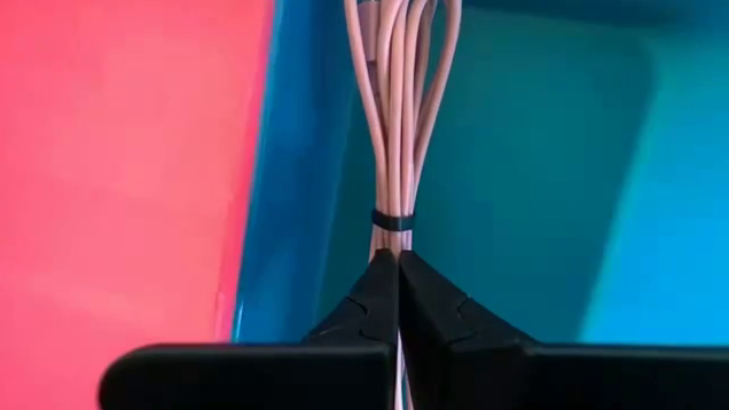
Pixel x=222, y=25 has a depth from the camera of 143mm.
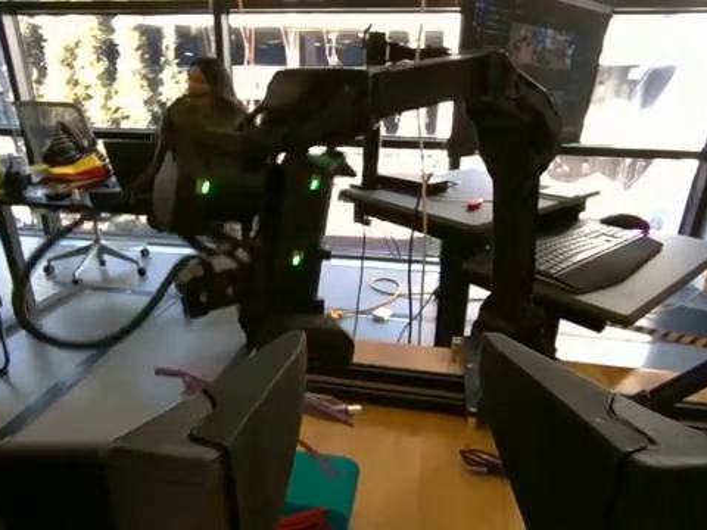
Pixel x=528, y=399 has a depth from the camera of 82mm.
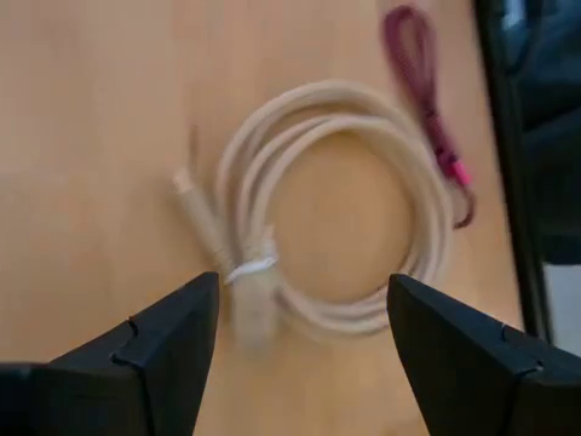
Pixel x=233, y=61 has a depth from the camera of 217mm.
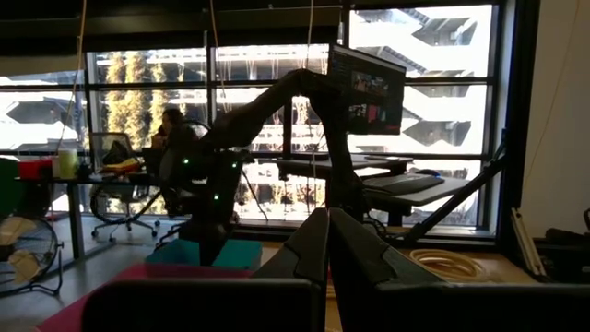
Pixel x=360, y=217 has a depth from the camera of 756mm.
